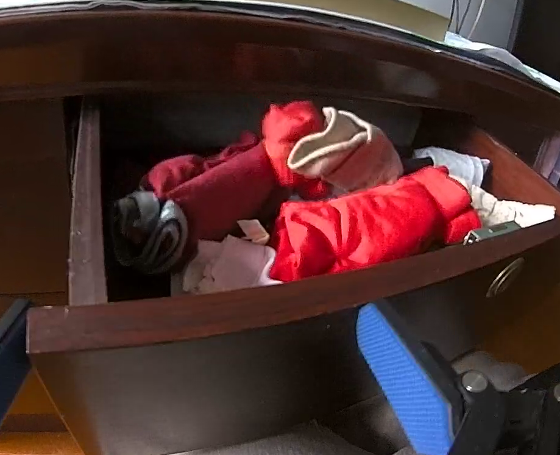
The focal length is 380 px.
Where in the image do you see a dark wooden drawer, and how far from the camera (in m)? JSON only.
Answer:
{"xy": [212, 322], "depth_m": 0.096}

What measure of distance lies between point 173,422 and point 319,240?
0.387 ft

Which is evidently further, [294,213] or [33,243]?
[33,243]

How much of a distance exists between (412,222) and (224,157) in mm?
127

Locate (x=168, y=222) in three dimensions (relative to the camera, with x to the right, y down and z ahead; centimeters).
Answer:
(-5.2, -0.2, 17.0)

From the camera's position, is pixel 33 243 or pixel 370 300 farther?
pixel 33 243

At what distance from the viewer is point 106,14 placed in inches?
7.28

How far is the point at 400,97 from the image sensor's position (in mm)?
333

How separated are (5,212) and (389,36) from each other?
14.87 inches

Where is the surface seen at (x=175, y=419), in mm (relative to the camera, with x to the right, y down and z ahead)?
(-35, 73, 123)

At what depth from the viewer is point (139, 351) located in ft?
0.28

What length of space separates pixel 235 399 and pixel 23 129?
256 mm

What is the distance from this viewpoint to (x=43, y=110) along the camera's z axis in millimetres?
232

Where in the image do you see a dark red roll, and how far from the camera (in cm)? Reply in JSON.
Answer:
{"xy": [212, 182], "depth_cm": 20.2}

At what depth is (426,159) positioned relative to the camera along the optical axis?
337 mm

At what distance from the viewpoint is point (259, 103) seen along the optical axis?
1.107ft

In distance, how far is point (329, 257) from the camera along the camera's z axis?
19.9 centimetres

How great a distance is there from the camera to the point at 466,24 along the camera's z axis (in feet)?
3.09

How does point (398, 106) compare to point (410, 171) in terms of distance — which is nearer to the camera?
point (410, 171)
